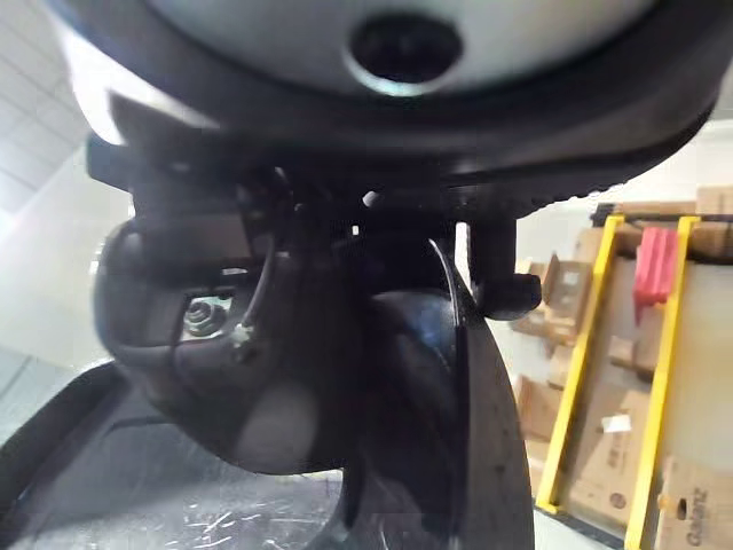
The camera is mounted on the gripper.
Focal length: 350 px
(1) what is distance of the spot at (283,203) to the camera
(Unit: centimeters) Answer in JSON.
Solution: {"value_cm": 6.7}
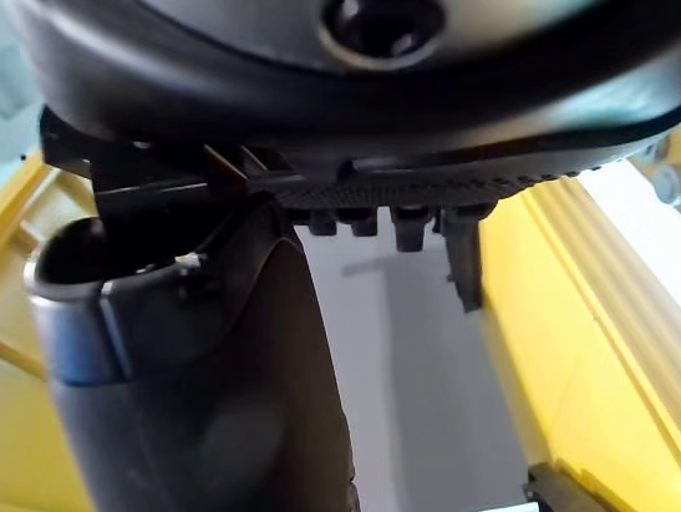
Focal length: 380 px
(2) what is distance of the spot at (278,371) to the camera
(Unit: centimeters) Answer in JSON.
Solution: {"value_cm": 6.4}
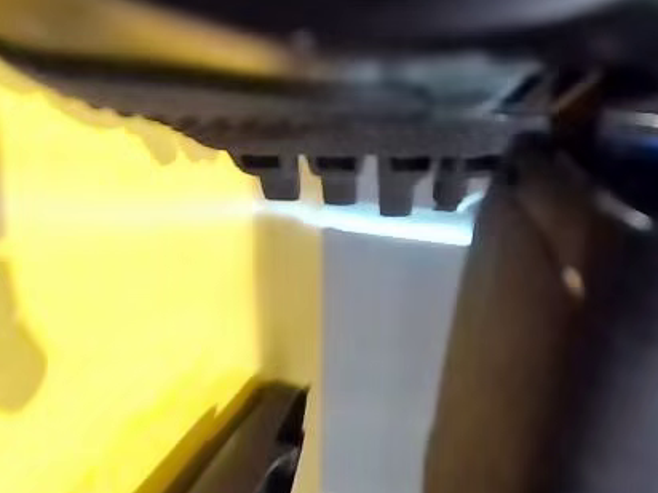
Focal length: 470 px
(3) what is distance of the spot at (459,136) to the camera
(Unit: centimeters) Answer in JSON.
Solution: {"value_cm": 7.0}
